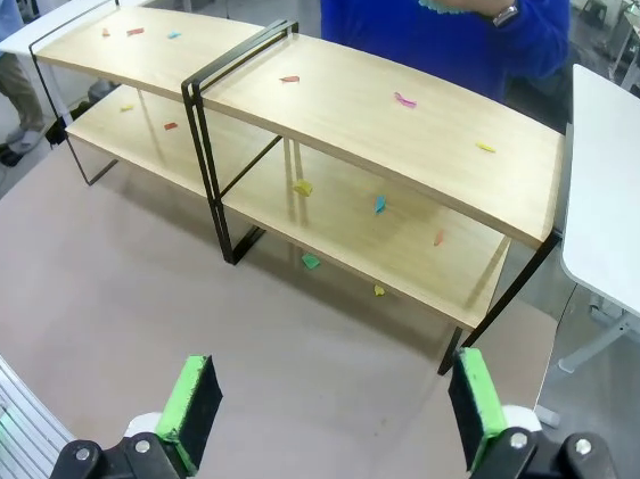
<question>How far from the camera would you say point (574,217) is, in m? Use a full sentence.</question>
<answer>The z-distance from the camera to point (574,217) is 0.732 m.</answer>
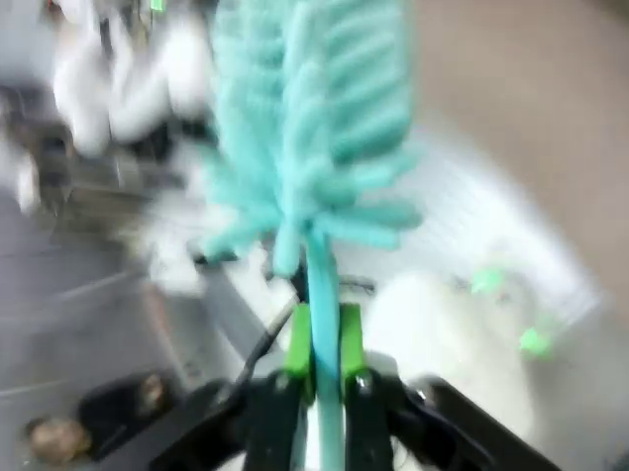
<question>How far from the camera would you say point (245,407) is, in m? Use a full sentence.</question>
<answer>The z-distance from the camera to point (245,407) is 0.093 m.</answer>
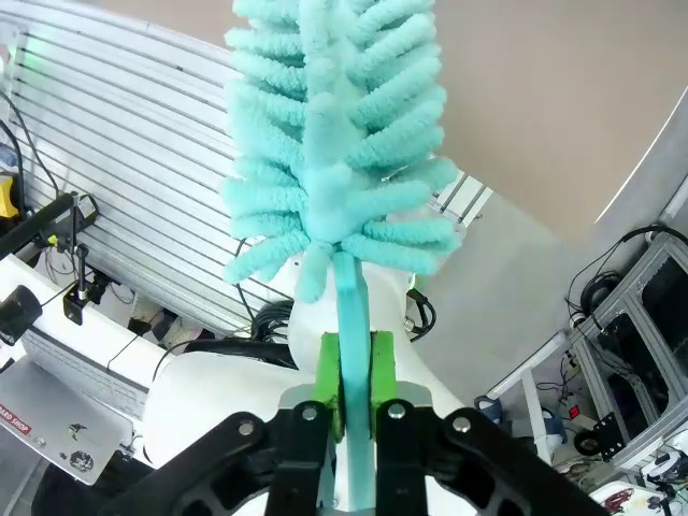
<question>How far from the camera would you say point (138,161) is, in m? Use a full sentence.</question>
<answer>The z-distance from the camera to point (138,161) is 0.430 m.</answer>
